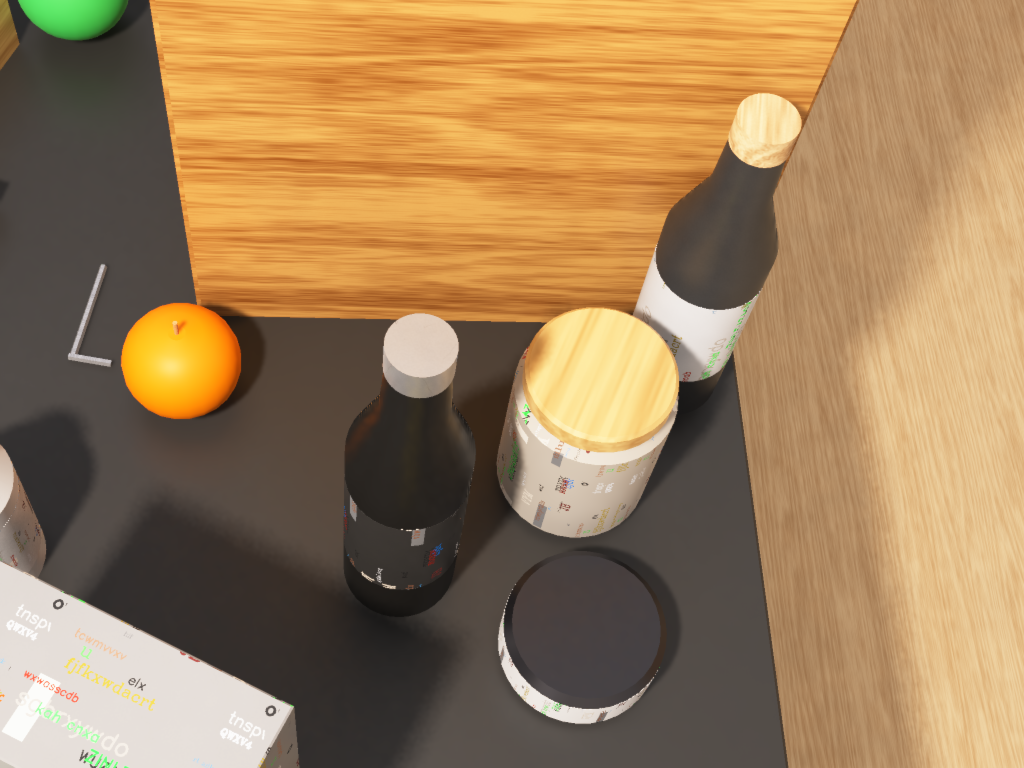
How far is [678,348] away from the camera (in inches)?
30.21

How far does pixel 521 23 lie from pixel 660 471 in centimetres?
28.9

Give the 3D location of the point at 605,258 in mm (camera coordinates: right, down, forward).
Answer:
(53, -71, 796)

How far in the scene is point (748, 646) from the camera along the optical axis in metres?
0.764

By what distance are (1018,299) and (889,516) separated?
362mm

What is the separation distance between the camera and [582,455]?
699mm

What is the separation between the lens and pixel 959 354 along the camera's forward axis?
5.491ft

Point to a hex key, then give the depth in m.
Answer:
(85, 322), 0.814 m

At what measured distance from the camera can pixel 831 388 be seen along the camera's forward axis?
5.350 feet

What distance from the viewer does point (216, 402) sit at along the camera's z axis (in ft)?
2.526

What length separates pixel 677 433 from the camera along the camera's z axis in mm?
824

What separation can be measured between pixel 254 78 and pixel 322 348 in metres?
0.211

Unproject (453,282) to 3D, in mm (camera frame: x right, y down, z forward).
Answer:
(-34, -58, 810)

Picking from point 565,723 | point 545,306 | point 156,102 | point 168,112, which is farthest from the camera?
point 156,102

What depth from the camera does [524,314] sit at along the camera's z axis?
844 mm

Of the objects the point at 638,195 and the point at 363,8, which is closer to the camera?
the point at 363,8

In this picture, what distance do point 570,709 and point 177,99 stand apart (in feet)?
1.162

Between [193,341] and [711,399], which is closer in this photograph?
[193,341]
